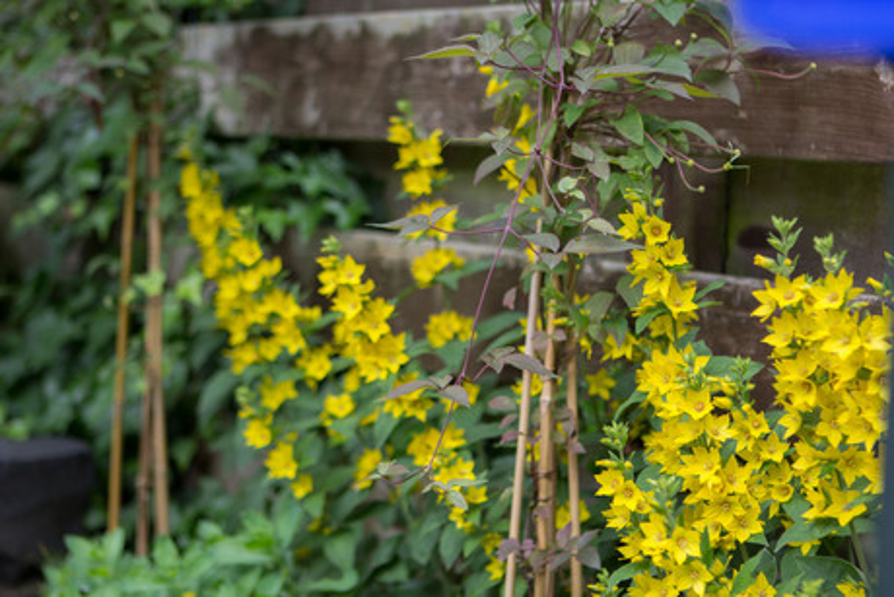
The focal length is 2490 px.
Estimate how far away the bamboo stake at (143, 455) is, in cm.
336.6
